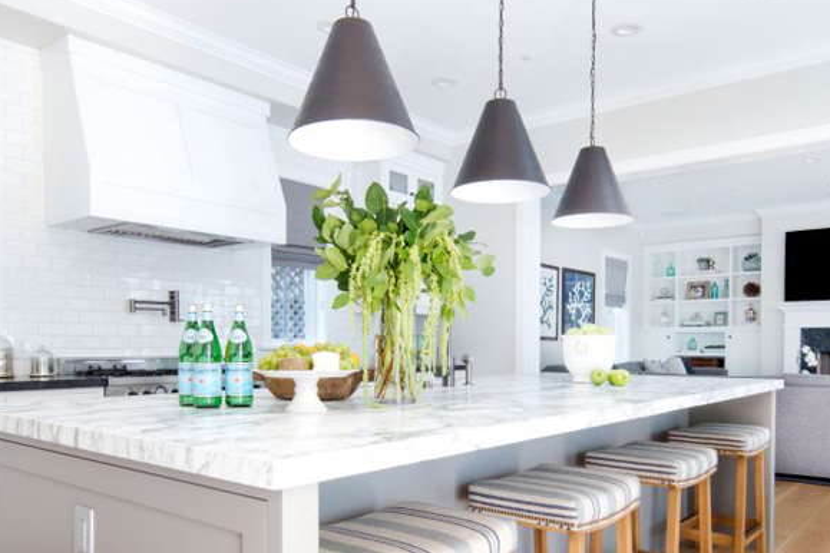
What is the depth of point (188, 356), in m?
1.691
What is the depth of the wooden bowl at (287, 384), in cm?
181.1
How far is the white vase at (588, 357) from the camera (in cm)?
281.4
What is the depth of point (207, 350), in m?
1.677
